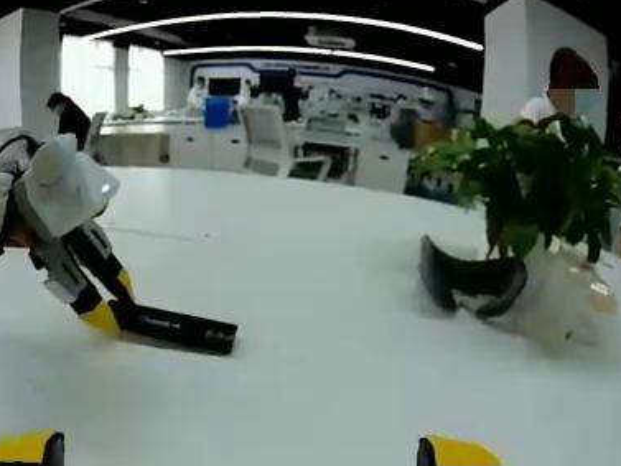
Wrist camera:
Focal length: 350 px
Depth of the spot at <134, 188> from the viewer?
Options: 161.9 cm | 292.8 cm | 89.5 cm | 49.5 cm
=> 89.5 cm
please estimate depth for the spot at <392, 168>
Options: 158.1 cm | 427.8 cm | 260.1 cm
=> 260.1 cm
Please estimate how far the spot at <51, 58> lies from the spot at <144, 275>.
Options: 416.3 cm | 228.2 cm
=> 416.3 cm
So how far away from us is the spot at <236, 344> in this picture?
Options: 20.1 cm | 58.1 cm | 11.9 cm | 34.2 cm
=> 34.2 cm
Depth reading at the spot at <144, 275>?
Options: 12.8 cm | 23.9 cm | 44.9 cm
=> 44.9 cm
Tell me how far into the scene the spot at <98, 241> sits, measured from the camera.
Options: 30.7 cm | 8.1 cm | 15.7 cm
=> 30.7 cm
